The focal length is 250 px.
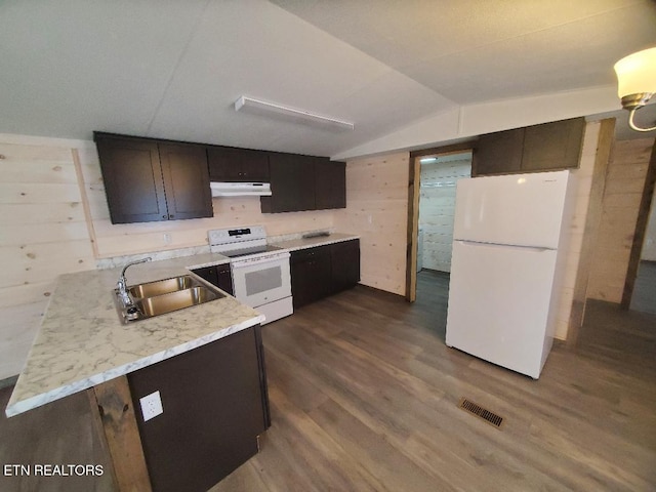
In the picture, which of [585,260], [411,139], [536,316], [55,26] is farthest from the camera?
[411,139]

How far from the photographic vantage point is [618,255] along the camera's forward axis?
3.34 m

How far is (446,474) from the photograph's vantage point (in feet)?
4.71

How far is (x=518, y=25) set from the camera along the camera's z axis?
1296 mm

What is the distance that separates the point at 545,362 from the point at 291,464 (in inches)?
95.0

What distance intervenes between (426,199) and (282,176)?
3.26 m

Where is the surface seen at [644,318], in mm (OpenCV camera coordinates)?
(3913, 894, 3041)

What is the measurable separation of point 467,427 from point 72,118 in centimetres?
376

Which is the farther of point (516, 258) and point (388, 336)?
point (388, 336)

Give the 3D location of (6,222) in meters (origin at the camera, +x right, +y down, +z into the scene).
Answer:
(-2.76, -0.20, 2.11)

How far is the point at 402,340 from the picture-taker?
9.04 feet

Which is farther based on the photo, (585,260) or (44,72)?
(585,260)

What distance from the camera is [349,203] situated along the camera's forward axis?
4398mm

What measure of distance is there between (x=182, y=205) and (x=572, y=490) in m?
3.67

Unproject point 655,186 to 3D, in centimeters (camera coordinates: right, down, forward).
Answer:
(388, -71, 291)

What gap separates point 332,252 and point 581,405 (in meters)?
2.96

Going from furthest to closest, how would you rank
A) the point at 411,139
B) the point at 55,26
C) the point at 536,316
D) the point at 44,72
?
the point at 411,139
the point at 536,316
the point at 44,72
the point at 55,26

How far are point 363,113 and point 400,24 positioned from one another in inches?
47.2

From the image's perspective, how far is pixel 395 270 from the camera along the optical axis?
12.9ft

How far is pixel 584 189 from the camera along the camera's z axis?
2.28 m

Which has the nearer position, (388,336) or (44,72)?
(44,72)

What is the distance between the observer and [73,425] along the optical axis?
184cm

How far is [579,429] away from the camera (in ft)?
5.44
